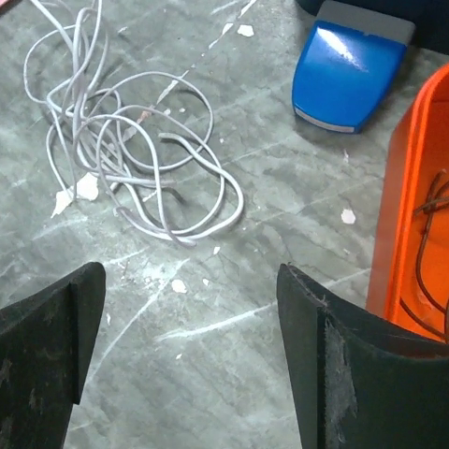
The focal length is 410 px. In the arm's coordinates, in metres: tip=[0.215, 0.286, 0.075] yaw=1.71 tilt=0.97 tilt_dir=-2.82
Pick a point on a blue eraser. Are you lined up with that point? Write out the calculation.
Blue eraser: at (359, 37)
Where the gripper would land if it went straight down: (229, 267)
Offset right in the picture ≈ 0.066 m
Offset up in the picture ≈ 0.103 m
Picture right, in the arm's axes = (cos(yaw), sin(yaw)) = (cos(1.71), sin(1.71)) = (-0.139, 0.990)
Picture up, in the arm's axes = (-sin(yaw), cos(yaw)) = (-0.990, -0.139)
Move = offset right × picture right + offset up × picture up = 0.066 × (-0.139, 0.990) + 0.103 × (-0.990, -0.139) = (-0.111, 0.051) m
New position = tip + move = (0.215, 0.286) + (-0.111, 0.051) = (0.104, 0.337) m
Distance to move = √((-0.111)² + 0.051²) = 0.122 m
Lined up (within 0.02 m)? 0.122 ≥ 0.02, so no
